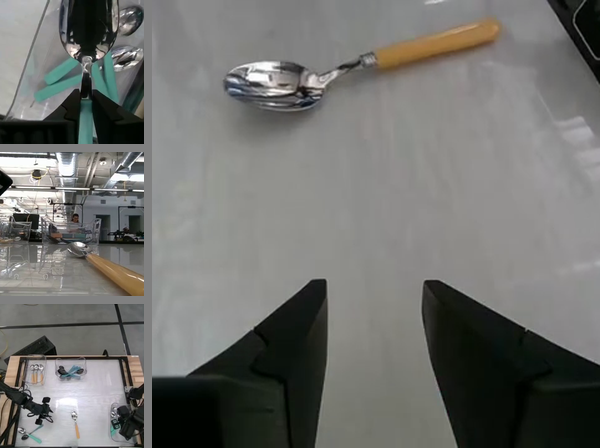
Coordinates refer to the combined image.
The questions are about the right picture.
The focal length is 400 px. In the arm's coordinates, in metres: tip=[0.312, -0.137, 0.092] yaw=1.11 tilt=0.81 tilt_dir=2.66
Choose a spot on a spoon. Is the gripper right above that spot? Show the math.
Spoon: at (348, 69)
Where the gripper would land: (356, 356)
Gap right in the picture ≈ -0.003 m
Gap up in the picture ≈ 0.174 m
Picture right, in the arm's axes = (cos(yaw), sin(yaw)) = (cos(1.11), sin(1.11)) = (0.445, 0.896)
Picture up, in the arm's axes = (-sin(yaw), cos(yaw)) = (-0.896, 0.445)
Move = gap right · picture right + gap up · picture up = -0.003 · (0.445, 0.896) + 0.174 · (-0.896, 0.445) = (-0.157, 0.075) m
New position = tip + move = (0.312, -0.137) + (-0.157, 0.075) = (0.155, -0.062) m
Length of the move = √((-0.157)² + 0.075²) = 0.174 m
Lined up (within 0.02 m)? 0.174 ≥ 0.02, so no
